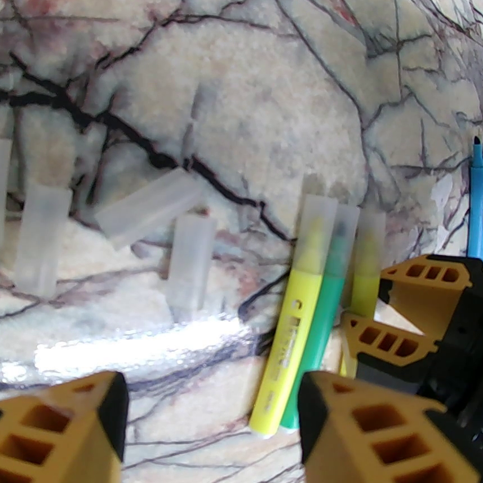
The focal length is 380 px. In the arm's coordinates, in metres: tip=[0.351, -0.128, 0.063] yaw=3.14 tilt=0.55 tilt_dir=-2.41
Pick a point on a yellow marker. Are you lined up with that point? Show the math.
Yellow marker: pixel (318, 210)
Going straight down, the gripper lands at: (135, 304)
Error right in the image: about 0.082 m
Error up in the image: about 0.033 m
Image right, in the arm's axes = (cos(yaw), sin(yaw)) = (cos(3.14), sin(3.14)) = (-1.000, 0.002)
Image up, in the arm's axes = (-sin(yaw), cos(yaw)) = (-0.002, -1.000)
Move = error right * image right + error up * image up = 0.082 * (-1.000, 0.002) + 0.033 * (-0.002, -1.000) = (-0.082, -0.033) m
New position = tip + move = (0.351, -0.128) + (-0.082, -0.033) = (0.269, -0.161) m
Length of the move = sqrt((-0.082)^2 + (-0.033)^2) = 0.088 m
Lined up (within 0.02 m)? 0.088 >= 0.02, so no
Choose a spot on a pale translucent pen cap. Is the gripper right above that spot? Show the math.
Pale translucent pen cap: pixel (191, 258)
Going straight down, the gripper lands at: (135, 304)
Error right in the image: about 0.024 m
Error up in the image: about 0.016 m
Image right, in the arm's axes = (cos(yaw), sin(yaw)) = (cos(3.14), sin(3.14)) = (-1.000, 0.002)
Image up, in the arm's axes = (-sin(yaw), cos(yaw)) = (-0.002, -1.000)
Move = error right * image right + error up * image up = 0.024 * (-1.000, 0.002) + 0.016 * (-0.002, -1.000) = (-0.024, -0.016) m
New position = tip + move = (0.351, -0.128) + (-0.024, -0.016) = (0.327, -0.144) m
Length of the move = sqrt((-0.024)^2 + (-0.016)^2) = 0.029 m
Lined up (within 0.02 m)? 0.029 >= 0.02, so no
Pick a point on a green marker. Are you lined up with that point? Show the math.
Green marker: pixel (346, 220)
Going straight down, the gripper lands at: (135, 304)
Error right in the image: about 0.102 m
Error up in the image: about 0.027 m
Image right, in the arm's axes = (cos(yaw), sin(yaw)) = (cos(3.14), sin(3.14)) = (-1.000, 0.002)
Image up, in the arm's axes = (-sin(yaw), cos(yaw)) = (-0.002, -1.000)
Move = error right * image right + error up * image up = 0.102 * (-1.000, 0.002) + 0.027 * (-0.002, -1.000) = (-0.102, -0.027) m
New position = tip + move = (0.351, -0.128) + (-0.102, -0.027) = (0.249, -0.155) m
Length of the move = sqrt((-0.102)^2 + (-0.027)^2) = 0.106 m
Lined up (within 0.02 m)? 0.106 >= 0.02, so no
